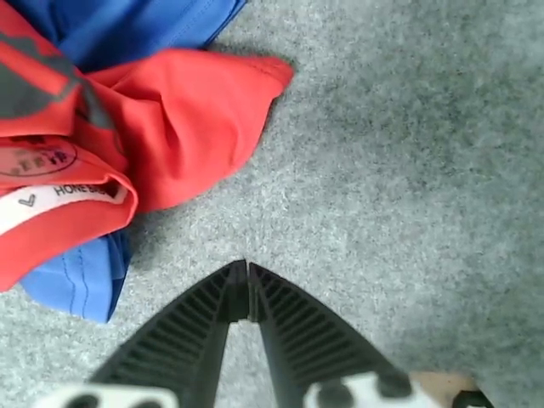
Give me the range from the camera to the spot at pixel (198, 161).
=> 176 mm
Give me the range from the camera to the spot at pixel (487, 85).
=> 179 mm
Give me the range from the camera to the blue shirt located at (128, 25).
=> 181 mm
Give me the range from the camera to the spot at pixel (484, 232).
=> 193 mm
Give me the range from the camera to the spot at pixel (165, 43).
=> 183 mm
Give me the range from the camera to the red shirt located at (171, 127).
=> 174 mm
